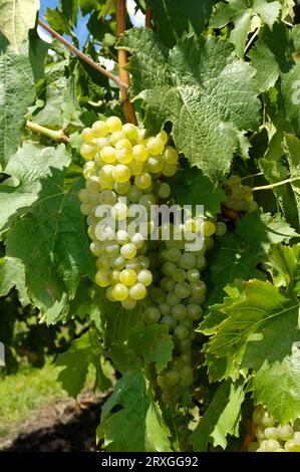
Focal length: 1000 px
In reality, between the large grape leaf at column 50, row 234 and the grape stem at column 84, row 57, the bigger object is the large grape leaf.
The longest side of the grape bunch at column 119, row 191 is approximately 15.6 centimeters.
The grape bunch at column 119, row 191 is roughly 7.4 centimeters across.
